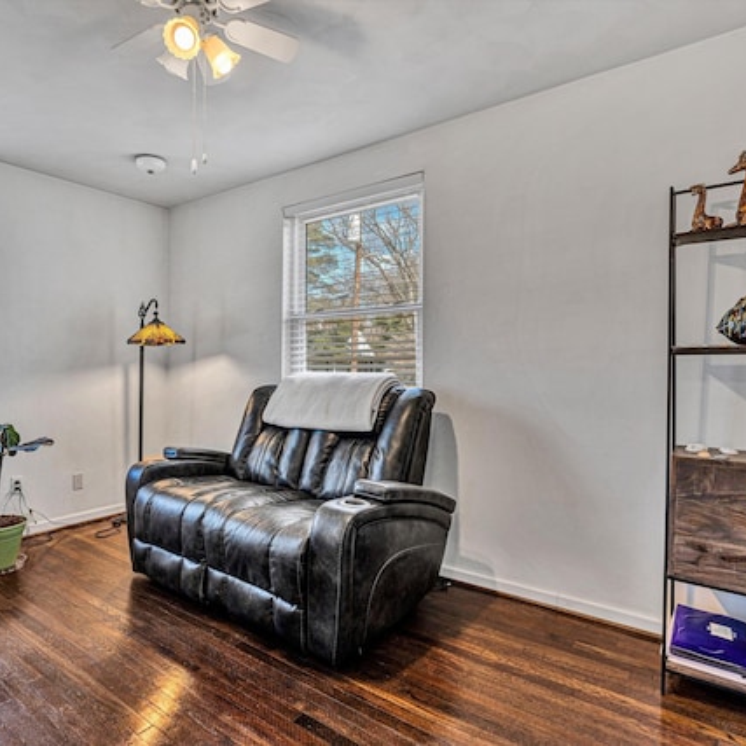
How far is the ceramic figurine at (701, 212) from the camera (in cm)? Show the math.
Endpoints: (702, 184), (702, 231)
Physical span ≈ 16.7 cm
Span in pixels = 231 - 184 = 47 px
Focal length ≈ 530 px
Depth = focal length * physical span / span in pixels = 530 * 16.7 / 47 = 188.3 cm
